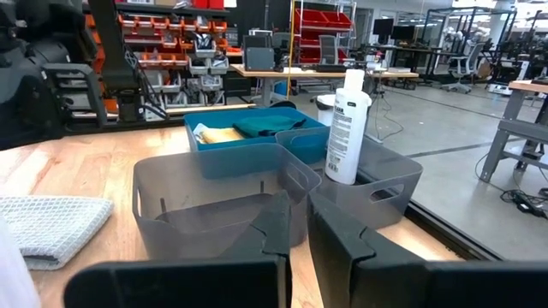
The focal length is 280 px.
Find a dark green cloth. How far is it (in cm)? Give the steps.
Pixel: (259, 127)
Edges: (236, 128), (304, 123)
Span in pixels = √((304 - 236)² + (128 - 123)²) = 68 px
Physical span ≈ 14.2 cm
Depth = focal length × physical span / span in pixels = 280 × 14.2 / 68 = 58.5 cm
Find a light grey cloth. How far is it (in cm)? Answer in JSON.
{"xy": [54, 222], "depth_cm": 31.4}
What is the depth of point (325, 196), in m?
0.325
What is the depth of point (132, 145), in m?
0.594
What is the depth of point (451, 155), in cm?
280.4
